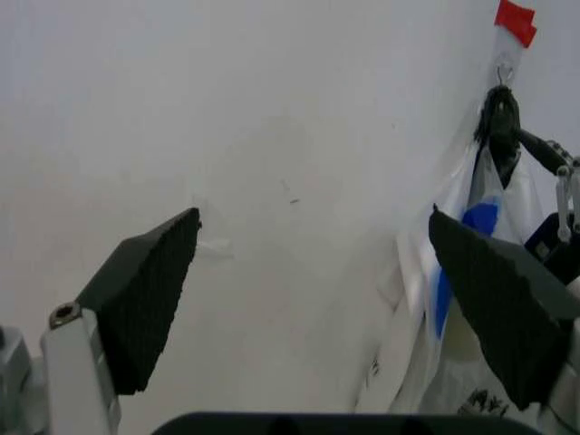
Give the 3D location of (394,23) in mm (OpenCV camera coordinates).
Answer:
(134, -186, 371)

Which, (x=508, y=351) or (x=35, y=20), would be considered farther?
(x=35, y=20)

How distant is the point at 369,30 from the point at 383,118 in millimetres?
85

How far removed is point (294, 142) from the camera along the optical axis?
0.386m

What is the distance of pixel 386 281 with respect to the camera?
43.8 cm

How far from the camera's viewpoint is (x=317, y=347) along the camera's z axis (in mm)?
445

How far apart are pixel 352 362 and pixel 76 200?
0.420 meters

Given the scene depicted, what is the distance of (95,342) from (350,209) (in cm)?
36.7

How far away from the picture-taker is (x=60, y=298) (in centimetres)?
38.9

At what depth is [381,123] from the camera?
15.52 inches

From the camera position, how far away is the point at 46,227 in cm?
37.1

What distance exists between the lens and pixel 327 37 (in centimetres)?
36.6

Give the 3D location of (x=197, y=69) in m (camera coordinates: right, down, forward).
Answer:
(-0.112, -0.137, 0.356)

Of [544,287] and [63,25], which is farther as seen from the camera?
[63,25]

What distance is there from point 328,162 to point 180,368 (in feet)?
1.005

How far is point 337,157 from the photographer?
0.396 meters

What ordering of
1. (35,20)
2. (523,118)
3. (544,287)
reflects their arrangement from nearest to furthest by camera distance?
(544,287), (35,20), (523,118)

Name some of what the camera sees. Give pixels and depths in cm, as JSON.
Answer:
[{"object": "wall", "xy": [272, 136], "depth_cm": 38.2}]
